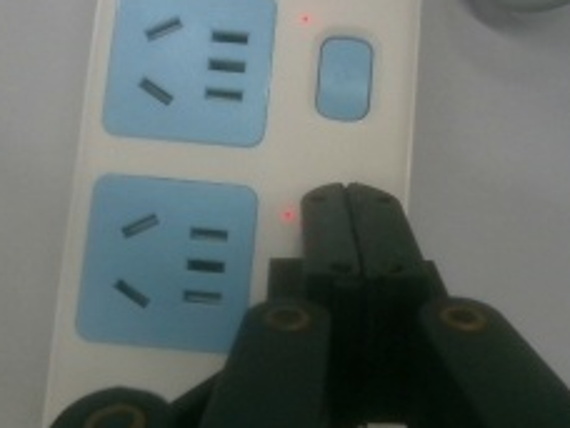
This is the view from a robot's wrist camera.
<question>Would light from a torch held at the power strip have to travel left or right across the picture to reach the blue switch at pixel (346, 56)?
A: left
B: right</question>
<answer>B</answer>
<question>To tow the power strip farther from the blue switch, which way should the robot drag it, left or right?
A: left
B: right</question>
<answer>A</answer>
